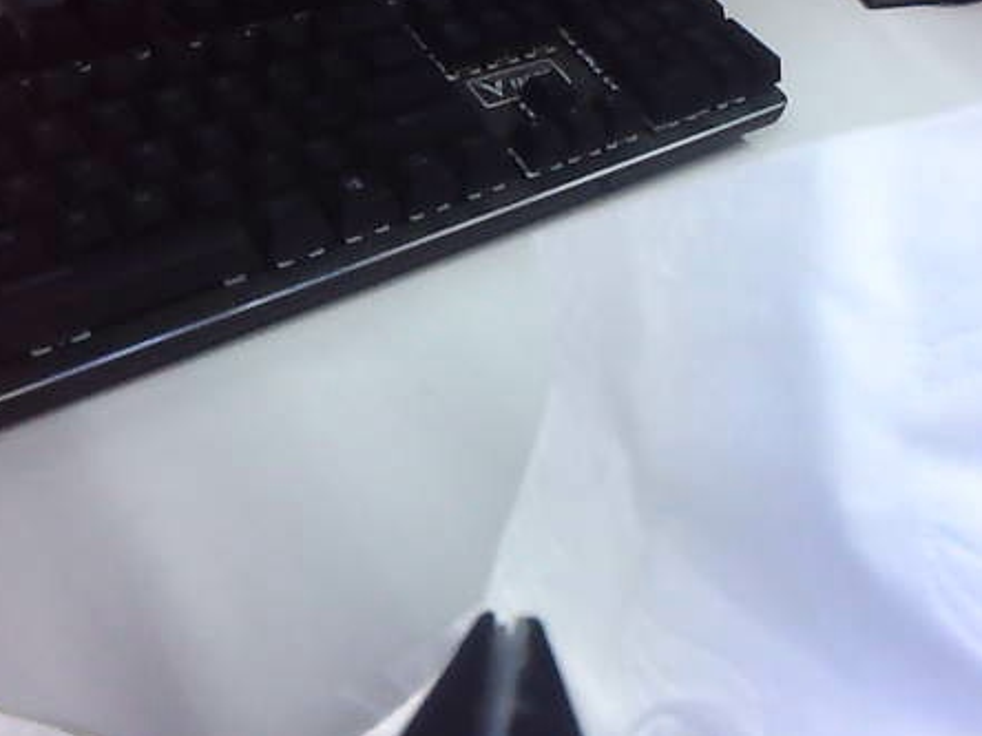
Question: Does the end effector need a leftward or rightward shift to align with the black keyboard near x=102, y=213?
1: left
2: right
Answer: 1

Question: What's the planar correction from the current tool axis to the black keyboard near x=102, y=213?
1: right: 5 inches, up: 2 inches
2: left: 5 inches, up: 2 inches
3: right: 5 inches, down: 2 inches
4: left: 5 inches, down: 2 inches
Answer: 4

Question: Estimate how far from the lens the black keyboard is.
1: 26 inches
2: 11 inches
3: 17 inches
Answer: 2

